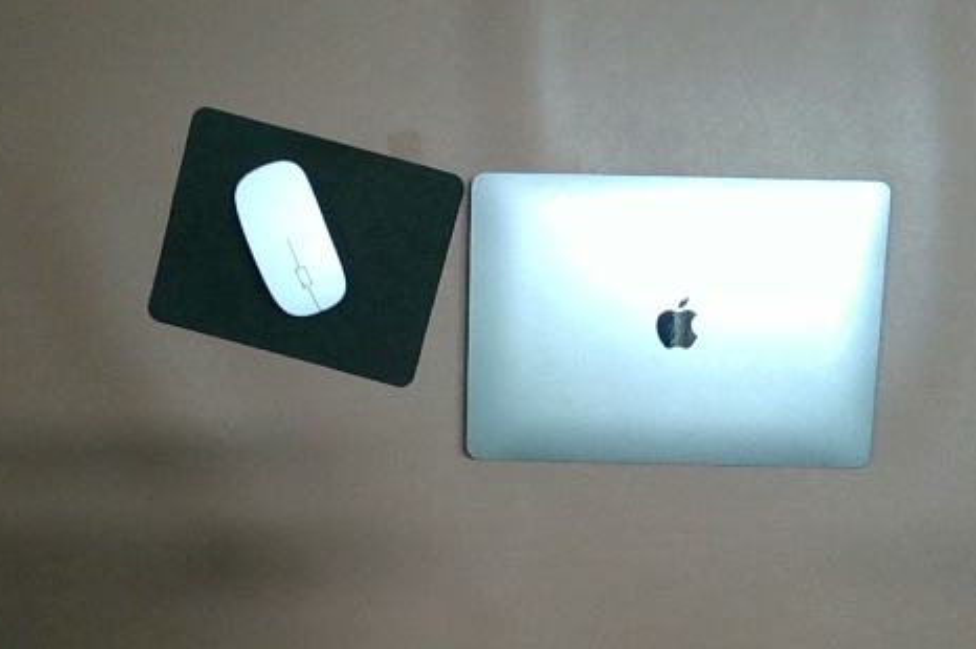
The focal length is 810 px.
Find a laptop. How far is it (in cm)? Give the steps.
Location: (660, 319)
Edge pixels: (470, 315), (880, 324)
Apparent span = sqrt((880 - 470)**2 + (324 - 315)**2) = 410 px
Actual span ~ 30.1 cm
Depth = focal length * actual span / apparent span = 810 * 30.1 / 410 = 59.5 cm
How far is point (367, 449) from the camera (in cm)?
62.2
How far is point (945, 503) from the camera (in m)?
0.613
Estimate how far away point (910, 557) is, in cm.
61.9
